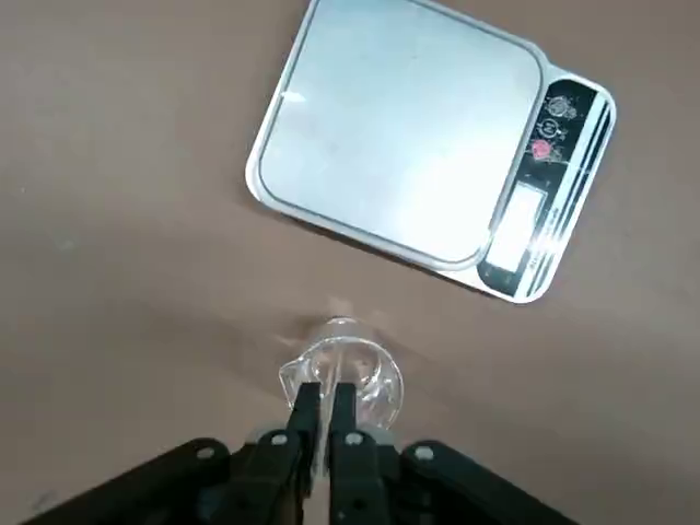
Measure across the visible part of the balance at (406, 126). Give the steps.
Real size ≈ 20.1 cm
Opposite edges: (280, 77), (585, 197)
Size in pixels = √((585 − 280)² + (197 − 77)²) = 328 px
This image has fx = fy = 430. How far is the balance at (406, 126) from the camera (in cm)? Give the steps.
Depth = focal length × real size ÷ size in pixels = 430 × 20.1 ÷ 328 = 26.4 cm
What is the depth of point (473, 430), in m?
0.293
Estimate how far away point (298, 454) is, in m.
0.108
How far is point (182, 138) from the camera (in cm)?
27.6
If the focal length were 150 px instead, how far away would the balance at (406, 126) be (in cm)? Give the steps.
Depth = focal length × real size ÷ size in pixels = 150 × 20.1 ÷ 328 = 9.2 cm
